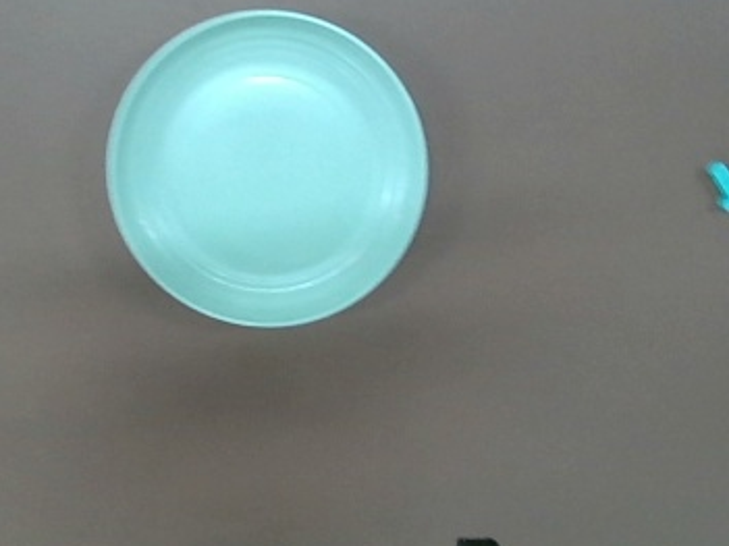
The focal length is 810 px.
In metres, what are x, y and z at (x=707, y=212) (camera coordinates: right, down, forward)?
(0.226, -0.040, 0.561)

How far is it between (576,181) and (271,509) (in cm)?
31.0

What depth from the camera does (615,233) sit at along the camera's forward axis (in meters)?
0.56

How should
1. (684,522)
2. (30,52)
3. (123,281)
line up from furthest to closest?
(684,522), (123,281), (30,52)

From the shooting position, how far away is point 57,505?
1.835 feet

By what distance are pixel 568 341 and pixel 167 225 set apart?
0.28 meters

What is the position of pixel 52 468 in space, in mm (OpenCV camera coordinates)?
(-221, 139, 552)

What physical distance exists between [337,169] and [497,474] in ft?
0.82

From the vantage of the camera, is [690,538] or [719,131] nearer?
[719,131]

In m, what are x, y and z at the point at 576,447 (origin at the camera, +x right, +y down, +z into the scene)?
(0.148, 0.123, 0.594)

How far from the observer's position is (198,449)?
1.840ft

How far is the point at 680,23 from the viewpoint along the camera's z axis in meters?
0.53

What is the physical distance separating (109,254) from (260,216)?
104 mm

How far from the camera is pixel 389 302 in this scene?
551 mm

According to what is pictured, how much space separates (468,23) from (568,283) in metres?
0.18

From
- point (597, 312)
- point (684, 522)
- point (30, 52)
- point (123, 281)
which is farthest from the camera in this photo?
point (684, 522)

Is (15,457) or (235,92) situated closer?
(235,92)

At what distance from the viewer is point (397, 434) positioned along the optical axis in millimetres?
576

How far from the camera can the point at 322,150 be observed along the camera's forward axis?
0.51 meters

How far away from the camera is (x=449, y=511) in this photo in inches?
23.44

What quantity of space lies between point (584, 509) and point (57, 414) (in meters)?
0.38

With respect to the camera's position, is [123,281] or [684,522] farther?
[684,522]

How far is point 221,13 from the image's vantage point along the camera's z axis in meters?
0.49
